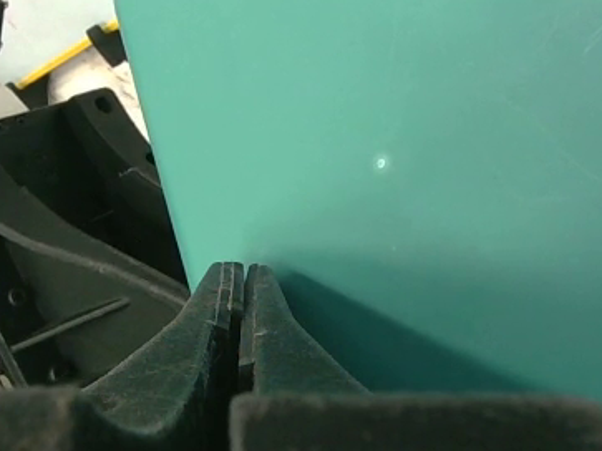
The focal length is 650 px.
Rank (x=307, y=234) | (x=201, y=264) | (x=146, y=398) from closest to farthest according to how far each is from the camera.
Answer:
(x=146, y=398), (x=307, y=234), (x=201, y=264)

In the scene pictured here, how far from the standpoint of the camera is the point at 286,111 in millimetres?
145

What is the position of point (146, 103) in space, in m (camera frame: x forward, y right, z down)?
(0.183, -0.044, -0.035)

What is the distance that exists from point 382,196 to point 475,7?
0.039 m

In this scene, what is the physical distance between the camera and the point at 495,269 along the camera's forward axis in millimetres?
112

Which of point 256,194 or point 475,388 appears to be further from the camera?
point 256,194

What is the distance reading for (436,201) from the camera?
4.71 inches

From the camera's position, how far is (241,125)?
15.5 centimetres

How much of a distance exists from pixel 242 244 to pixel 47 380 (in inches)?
4.11

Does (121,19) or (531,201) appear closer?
(531,201)

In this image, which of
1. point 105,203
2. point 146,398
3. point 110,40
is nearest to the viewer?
point 146,398

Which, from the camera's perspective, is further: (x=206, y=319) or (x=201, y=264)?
(x=201, y=264)

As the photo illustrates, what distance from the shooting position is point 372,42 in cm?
12.7

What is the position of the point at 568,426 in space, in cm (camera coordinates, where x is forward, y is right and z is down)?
(3.3, 1.3, 1.0)

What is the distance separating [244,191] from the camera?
15.7cm

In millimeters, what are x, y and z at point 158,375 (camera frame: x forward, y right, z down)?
(84, -18, 19)

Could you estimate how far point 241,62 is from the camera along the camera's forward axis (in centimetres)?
15.4

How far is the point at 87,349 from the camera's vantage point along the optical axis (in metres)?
0.214

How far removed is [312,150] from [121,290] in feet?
0.291

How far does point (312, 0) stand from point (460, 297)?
0.225ft

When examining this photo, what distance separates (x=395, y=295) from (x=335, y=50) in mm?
51

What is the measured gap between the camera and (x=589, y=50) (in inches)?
3.90

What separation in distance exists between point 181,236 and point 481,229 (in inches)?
3.53
